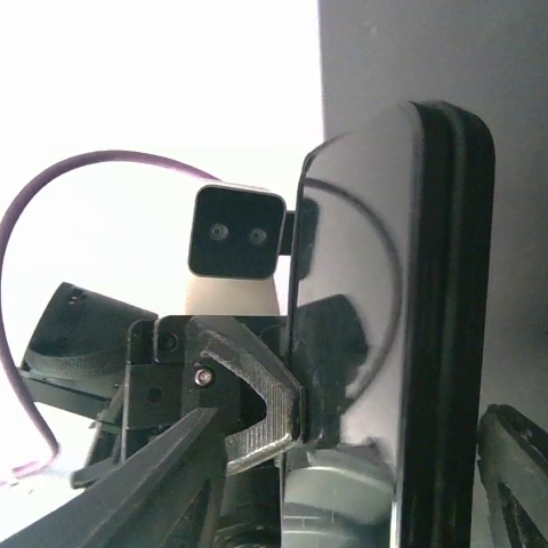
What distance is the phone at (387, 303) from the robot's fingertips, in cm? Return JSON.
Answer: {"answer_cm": 2.9}
